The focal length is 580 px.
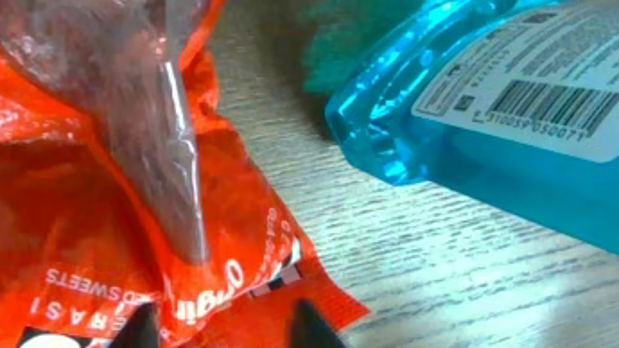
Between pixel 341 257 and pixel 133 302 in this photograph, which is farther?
pixel 341 257

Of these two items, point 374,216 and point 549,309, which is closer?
point 374,216

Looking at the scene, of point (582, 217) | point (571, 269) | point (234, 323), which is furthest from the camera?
point (571, 269)

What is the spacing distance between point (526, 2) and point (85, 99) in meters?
0.119

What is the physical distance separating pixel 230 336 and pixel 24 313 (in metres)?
0.052

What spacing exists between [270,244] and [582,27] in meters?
0.084

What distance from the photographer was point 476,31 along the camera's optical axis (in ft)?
0.511

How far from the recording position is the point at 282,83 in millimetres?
176

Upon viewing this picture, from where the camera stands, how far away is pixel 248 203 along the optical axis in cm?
14.6

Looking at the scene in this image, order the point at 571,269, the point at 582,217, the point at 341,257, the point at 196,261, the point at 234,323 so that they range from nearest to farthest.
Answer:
the point at 582,217
the point at 196,261
the point at 234,323
the point at 341,257
the point at 571,269

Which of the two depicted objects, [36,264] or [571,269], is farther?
[571,269]

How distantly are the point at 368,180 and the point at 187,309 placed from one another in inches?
3.44

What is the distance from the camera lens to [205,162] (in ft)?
0.458

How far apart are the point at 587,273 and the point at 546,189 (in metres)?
0.157

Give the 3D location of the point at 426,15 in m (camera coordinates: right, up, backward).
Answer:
(0.035, 0.048, -0.180)

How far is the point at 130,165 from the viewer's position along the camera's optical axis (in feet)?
0.397

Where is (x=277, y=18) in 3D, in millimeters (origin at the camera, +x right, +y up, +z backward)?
(-10, 46, -171)

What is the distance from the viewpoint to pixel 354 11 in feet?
0.592

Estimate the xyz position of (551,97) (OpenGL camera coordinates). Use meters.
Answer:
(0.045, 0.015, -0.116)

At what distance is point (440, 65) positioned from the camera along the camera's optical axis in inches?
6.08

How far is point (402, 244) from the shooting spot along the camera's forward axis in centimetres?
20.9

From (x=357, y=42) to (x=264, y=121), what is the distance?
0.039 metres

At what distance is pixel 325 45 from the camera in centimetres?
17.9
